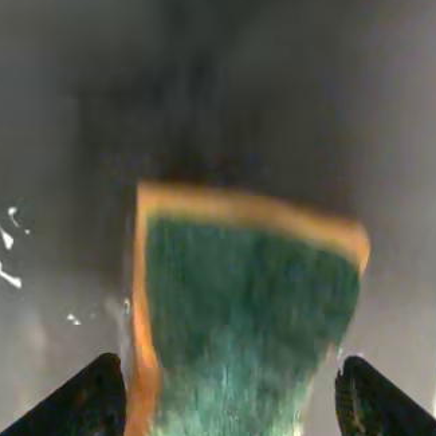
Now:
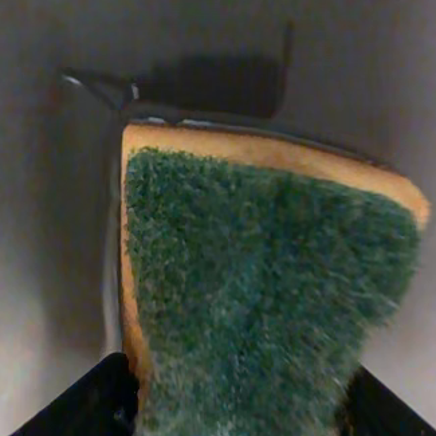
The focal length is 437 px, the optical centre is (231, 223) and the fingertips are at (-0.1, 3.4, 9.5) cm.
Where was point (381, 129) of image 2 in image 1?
[336, 181]
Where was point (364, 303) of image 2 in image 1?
[318, 328]
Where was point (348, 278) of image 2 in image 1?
[307, 309]
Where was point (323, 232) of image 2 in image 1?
[289, 275]
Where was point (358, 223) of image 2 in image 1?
[314, 267]
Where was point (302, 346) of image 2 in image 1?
[274, 361]
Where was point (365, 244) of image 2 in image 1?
[319, 284]
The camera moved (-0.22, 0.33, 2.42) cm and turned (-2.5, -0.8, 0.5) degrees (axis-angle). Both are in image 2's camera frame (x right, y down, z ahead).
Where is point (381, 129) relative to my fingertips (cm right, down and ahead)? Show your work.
Match in image 1: (336, 181)
Lens distortion: small
With the camera's turn undone = (336, 181) rotated by (2.5, 0.8, -0.5) degrees = (343, 161)
Parallax in x = 343 - 381 = -38 px
Pixels from centre = 343 - 231 = 112 px
Depth = (focal length · move right - pixels from centre · move ahead) / parallax = (437 · (-0.22) - 112 · 2.42) / (-38) = (-96.14 - 271.04) / (-38) = -367.18 / (-38) = 9.7 cm
Right of the camera = (x - centre x) · depth / focal length = (381 - 231) · 9.7 / 437 = 3.3 cm
Down from the camera = (y - centre y) · depth / focal length = (129 - 223) · 9.7 / 437 = -2.1 cm
Offset = (right, down, depth) - fingertips = (3.3, -2.1, 9.7) - (-0.1, 3.4, 9.5) = (3.4, -5.5, 0.2) cm
If I closed now, would that point be between the fingertips? no
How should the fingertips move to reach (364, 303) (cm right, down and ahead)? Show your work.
Match in image 1: (318, 328)
Lens distortion: small
With the camera's turn undone = (318, 328) rotated by (2.5, 0.8, -0.5) degrees = (324, 308)
Parallax in x = 324 - 364 = -40 px
Pixels from centre = 324 - 231 = 93 px
Depth = (focal length · move right - pixels from centre · move ahead) / parallax = (437 · (-0.22) - 93 · 2.42) / (-40) = (-96.14 - 225.06) / (-40) = -321.2 / (-40) = 8.0 cm
Right of the camera = (x - centre x) · depth / focal length = (364 - 231) · 8.0 / 437 = 2.4 cm
Down from the camera = (y - centre y) · depth / focal length = (303 - 223) · 8.0 / 437 = 1.5 cm
Offset = (right, down, depth) - fingertips = (2.4, 1.5, 8.0) - (-0.1, 3.4, 9.5) = (2.5, -1.9, -1.5) cm
If I closed now, would that point be between the fingertips? no
